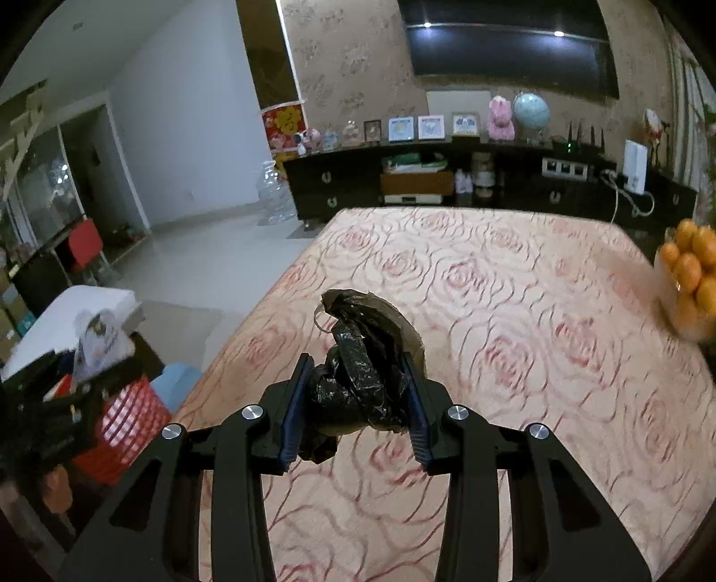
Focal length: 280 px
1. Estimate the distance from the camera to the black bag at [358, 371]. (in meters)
0.096
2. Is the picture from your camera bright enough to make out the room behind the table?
Yes, the room is lit well enough to make out, though the background looks a little soft.
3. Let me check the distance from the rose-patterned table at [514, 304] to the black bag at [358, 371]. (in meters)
0.268
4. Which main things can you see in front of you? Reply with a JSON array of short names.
["black plastic bag", "gripper", "rose-patterned table", "orange fruits", "red basket", "black cabinet", "globe", "pink figurine", "picture frames", "wall-mounted TV", "red chair"]
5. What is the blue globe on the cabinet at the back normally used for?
A globe is normally used for looking up places and learning geography.
